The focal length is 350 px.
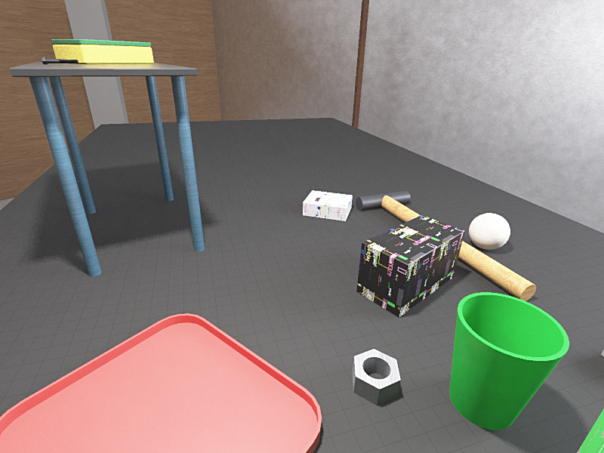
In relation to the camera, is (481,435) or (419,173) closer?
(481,435)

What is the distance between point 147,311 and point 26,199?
19.59 inches

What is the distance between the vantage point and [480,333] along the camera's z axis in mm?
306

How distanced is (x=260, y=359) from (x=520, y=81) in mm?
2557

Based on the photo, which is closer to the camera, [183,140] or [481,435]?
[481,435]

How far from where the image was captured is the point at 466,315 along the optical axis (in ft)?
0.96

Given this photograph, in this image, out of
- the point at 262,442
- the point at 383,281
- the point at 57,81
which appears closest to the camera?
the point at 262,442

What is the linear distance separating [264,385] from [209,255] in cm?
24.9

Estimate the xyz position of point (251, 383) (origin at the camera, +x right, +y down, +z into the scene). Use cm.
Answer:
(-4.5, 14.1, 31.0)

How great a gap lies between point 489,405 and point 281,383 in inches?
6.66

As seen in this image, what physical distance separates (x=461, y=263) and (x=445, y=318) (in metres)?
0.14

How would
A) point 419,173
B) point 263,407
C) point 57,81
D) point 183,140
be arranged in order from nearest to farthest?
point 263,407 → point 183,140 → point 57,81 → point 419,173

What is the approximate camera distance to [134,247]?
0.53m

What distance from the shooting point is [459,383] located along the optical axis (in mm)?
281

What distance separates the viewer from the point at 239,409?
0.942 feet

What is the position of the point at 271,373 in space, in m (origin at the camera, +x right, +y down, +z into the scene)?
(-0.028, 0.134, 0.316)

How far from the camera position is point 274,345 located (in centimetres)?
35.6

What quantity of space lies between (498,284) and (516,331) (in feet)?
0.57

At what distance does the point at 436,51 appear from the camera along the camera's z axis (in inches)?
96.06

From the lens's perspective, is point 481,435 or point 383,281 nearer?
point 481,435

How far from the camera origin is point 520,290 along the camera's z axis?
0.42 metres

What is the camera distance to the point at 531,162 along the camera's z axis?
228.1 centimetres

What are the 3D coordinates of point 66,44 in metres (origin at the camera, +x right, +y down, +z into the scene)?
(-0.312, -0.242, 0.458)
